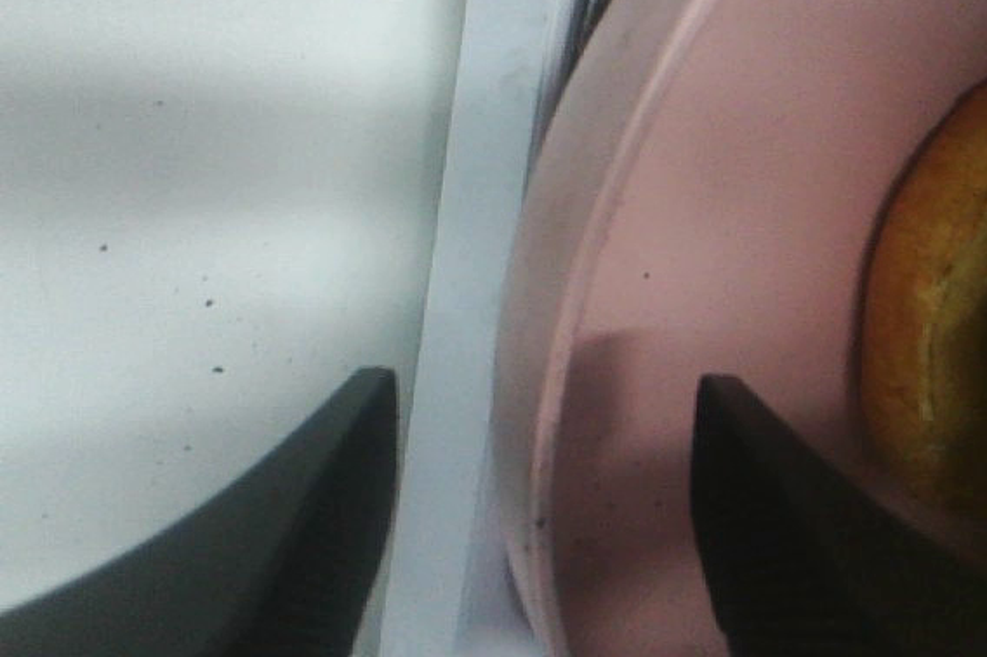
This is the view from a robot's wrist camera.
How far ahead of the fingertips, along the approach axis, is the pink plate at pixel (732, 169)?
A. 41 mm
B. 10 mm
C. 20 mm
D. 84 mm

A

Does the extended centerline of the gripper come within 40 mm of the burger at pixel (958, 291)?
A. Yes
B. No

B

Test item: indicate whether the pink plate at pixel (732, 169) is located left or right of the gripper.
A. right
B. left

A

